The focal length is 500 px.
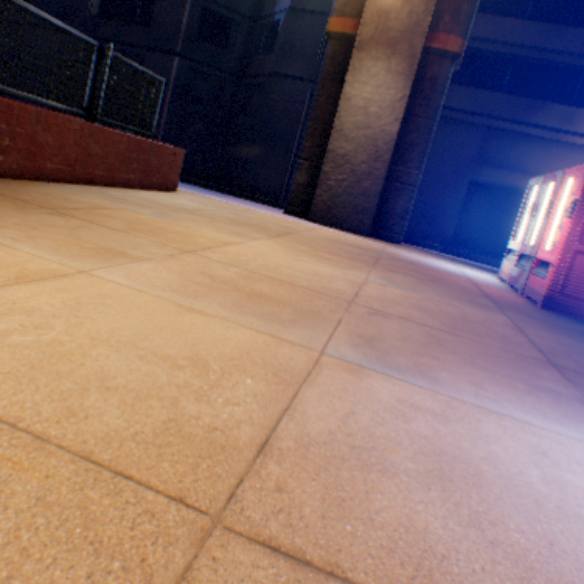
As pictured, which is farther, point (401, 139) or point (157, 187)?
point (401, 139)

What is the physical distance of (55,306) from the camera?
87.6 inches

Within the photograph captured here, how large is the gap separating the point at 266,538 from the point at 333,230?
10.5 metres

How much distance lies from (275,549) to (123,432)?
0.55m

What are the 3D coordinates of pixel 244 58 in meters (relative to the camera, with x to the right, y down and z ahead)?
(-2.58, -12.53, 25.55)

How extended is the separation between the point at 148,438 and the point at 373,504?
2.19ft

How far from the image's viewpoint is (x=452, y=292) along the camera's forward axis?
6328mm

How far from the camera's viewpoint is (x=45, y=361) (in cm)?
171

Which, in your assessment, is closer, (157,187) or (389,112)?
(157,187)

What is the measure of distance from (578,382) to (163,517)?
3.23 metres

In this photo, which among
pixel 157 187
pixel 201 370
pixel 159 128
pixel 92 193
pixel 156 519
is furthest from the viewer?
pixel 159 128

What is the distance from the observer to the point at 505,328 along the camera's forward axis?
4831mm

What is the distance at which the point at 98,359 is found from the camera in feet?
6.04

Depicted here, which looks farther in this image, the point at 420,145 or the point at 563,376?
the point at 420,145

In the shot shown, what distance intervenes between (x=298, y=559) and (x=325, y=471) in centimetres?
40

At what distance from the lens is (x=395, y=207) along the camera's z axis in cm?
1213

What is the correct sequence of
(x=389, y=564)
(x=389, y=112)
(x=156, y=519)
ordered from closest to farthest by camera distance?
(x=156, y=519) < (x=389, y=564) < (x=389, y=112)

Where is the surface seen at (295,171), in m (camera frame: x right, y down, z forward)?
(0.06, -3.12, 12.59)

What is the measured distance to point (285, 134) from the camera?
76.1 ft

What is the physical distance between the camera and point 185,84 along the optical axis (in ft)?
81.0

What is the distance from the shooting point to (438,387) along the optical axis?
8.60 feet

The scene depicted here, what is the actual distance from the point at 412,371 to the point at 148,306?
1.45 m

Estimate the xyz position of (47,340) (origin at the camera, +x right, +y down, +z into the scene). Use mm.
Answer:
(-944, 184, 1868)
